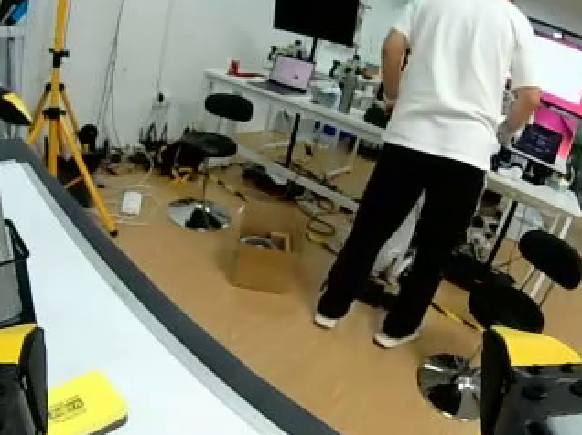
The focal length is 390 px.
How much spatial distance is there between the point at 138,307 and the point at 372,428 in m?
1.097

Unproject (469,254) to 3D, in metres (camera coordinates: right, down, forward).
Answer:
(1.168, 0.271, 2.341)

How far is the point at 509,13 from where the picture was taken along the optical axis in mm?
1000

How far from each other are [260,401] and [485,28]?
4.008 feet

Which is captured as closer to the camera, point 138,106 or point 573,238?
point 138,106

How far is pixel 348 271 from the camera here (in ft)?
4.850

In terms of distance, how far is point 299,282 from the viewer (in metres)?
1.875

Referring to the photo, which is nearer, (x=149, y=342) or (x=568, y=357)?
(x=568, y=357)

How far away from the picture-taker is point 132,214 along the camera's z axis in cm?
203.9

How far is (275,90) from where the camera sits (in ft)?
7.179

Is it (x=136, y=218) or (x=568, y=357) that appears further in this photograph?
(x=136, y=218)

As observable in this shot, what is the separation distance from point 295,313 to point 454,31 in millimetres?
1282

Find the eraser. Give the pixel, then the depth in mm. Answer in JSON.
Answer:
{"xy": [81, 412], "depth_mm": 250}

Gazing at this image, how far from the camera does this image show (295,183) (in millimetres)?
2831

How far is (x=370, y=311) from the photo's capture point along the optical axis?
1782 mm

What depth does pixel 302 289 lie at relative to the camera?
1.827 m

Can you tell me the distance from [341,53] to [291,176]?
219.7cm

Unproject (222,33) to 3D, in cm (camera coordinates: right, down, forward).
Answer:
(-58.8, -159.1, 304.7)
